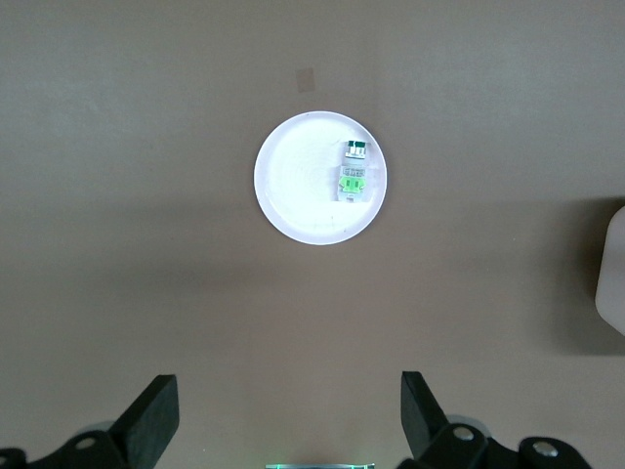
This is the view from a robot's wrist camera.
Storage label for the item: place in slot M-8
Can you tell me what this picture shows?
A small clear and white item with a green label and a dark green end rests on a round white plate on a plain greyish-beige surface, with two black gripper fingers at the bottom and part of a white object at the right edge.

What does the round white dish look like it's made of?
It looks like it could be plastic or a similar smooth material.

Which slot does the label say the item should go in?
The label says it should go in slot M-8.

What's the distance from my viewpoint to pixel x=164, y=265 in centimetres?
I'd say 57.8 cm.

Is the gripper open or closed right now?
It's open.

